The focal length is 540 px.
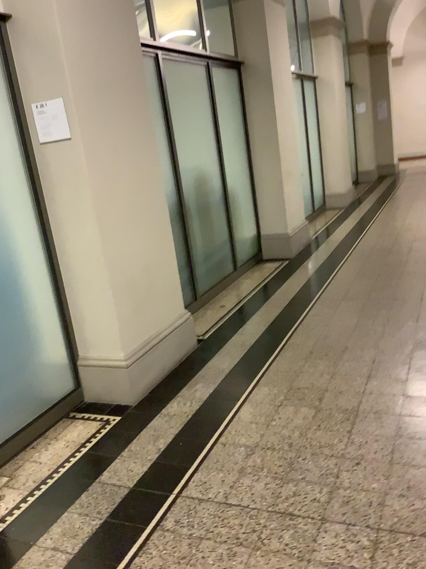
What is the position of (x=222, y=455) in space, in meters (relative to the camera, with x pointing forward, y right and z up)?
(2.50, 0.04, -0.79)

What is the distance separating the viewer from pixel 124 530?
82.3 inches

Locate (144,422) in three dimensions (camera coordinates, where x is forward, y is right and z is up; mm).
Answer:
(2912, -371, -746)

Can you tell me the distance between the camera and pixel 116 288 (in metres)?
3.06

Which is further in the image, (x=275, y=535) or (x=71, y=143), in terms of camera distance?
(x=71, y=143)

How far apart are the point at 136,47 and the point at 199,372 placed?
206 centimetres

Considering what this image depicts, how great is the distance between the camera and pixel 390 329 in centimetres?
366

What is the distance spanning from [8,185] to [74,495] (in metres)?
1.59

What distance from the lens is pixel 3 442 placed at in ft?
8.86

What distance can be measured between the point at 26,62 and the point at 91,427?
1.98m

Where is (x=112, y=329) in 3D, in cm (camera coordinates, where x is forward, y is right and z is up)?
(308, -58, -26)

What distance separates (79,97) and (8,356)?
1.41 m

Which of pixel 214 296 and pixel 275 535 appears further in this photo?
pixel 214 296

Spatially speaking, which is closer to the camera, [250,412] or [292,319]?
[250,412]

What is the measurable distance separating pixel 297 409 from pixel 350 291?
200 centimetres

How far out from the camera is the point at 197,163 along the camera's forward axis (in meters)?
4.78

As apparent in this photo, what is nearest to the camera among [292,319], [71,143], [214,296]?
[71,143]

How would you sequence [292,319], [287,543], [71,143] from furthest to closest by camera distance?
1. [292,319]
2. [71,143]
3. [287,543]

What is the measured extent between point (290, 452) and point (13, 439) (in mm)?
1408

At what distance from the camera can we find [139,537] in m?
2.03

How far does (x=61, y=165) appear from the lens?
2.87 m

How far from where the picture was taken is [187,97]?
4691mm

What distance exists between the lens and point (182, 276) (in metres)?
4.13
